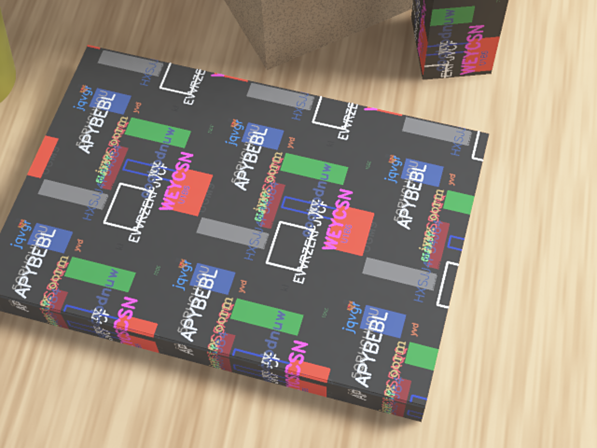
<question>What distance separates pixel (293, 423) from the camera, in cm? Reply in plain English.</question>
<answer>Roughly 49.7 cm.</answer>
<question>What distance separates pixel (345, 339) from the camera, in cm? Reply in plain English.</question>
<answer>Roughly 49.3 cm.</answer>
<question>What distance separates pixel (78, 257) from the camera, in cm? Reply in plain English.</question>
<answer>Roughly 51.7 cm.</answer>
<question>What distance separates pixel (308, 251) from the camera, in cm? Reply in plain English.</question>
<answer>Roughly 51.5 cm.</answer>
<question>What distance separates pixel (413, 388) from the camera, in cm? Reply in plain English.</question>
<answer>Roughly 48.1 cm.</answer>
